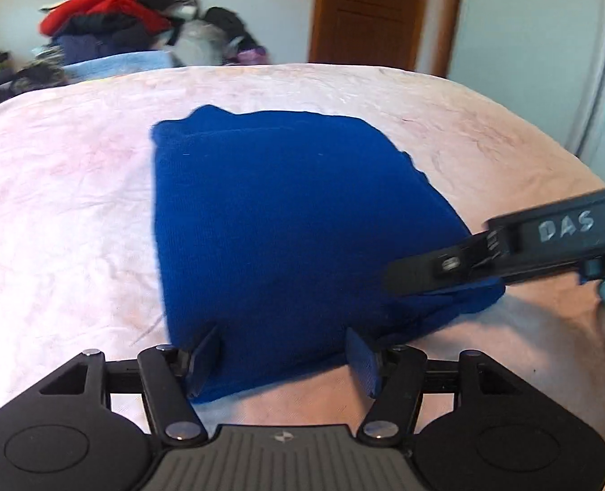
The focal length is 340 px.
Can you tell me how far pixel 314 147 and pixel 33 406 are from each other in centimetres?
25.4

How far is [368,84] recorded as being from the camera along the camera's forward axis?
23.10 inches

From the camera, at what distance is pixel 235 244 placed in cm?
18.5

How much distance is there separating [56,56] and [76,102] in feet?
4.138

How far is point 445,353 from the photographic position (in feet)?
0.567

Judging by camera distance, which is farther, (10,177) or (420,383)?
(10,177)

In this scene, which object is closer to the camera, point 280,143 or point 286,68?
point 280,143

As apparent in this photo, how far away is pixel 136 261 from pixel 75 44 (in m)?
1.643

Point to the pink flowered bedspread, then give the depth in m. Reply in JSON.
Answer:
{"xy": [40, 231], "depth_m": 0.203}

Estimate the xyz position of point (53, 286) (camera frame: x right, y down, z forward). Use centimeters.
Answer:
(-15.6, 2.6, 16.9)

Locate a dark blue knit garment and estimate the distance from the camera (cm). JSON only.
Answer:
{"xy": [287, 217], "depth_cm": 20.2}

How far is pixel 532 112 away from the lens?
912 mm

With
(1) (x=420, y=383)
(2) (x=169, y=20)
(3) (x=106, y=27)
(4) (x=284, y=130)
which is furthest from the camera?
(2) (x=169, y=20)

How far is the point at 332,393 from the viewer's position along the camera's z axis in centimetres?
15.2

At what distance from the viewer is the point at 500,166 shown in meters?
0.387

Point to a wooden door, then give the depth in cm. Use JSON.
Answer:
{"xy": [368, 6], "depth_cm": 188.5}

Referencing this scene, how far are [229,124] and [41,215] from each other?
7.53 inches

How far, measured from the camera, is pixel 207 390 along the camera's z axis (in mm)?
137

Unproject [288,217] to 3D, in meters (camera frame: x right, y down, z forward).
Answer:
(-0.008, -0.017, 0.202)

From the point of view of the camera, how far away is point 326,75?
0.604m
